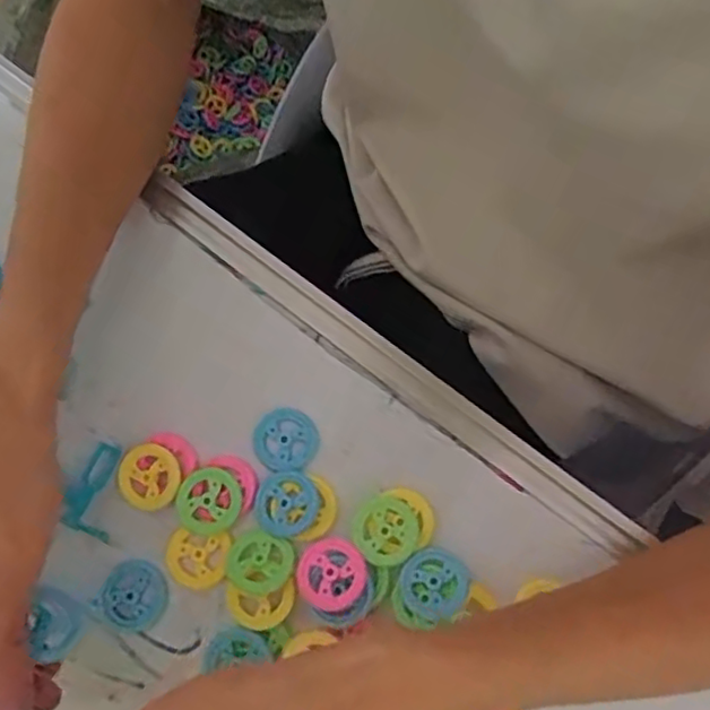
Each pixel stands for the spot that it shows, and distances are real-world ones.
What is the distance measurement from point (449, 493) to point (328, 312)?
106 mm

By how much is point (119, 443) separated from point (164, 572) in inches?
2.60

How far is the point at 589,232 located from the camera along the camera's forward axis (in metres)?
0.375

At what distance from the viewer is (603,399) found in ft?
1.349

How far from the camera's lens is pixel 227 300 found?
0.355 m

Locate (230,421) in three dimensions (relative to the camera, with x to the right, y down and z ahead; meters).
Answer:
(-0.060, 0.032, 0.335)

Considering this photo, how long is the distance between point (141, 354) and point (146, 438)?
0.139 ft

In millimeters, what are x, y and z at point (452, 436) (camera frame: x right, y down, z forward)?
(46, 39, 327)

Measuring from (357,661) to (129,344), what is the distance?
0.196 m

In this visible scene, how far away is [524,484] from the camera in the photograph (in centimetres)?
31.9

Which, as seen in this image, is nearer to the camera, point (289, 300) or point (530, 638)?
point (530, 638)

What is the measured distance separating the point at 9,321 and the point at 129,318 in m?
0.082

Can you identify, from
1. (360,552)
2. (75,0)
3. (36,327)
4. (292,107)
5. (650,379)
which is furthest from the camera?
(292,107)

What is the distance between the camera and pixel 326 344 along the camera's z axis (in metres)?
0.342

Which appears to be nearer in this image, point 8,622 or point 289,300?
point 8,622

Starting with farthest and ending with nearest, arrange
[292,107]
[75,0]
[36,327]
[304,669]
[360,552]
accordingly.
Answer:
[292,107] > [75,0] > [360,552] > [36,327] > [304,669]

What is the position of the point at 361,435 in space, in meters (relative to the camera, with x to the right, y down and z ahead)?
(0.003, 0.038, 0.328)

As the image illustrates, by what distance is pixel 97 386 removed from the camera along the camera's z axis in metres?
0.338

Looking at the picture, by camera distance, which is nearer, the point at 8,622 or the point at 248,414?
the point at 8,622

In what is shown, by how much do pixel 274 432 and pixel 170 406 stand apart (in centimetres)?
5.4

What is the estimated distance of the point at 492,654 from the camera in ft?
0.735

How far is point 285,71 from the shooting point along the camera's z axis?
0.965 m

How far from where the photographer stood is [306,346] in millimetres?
343
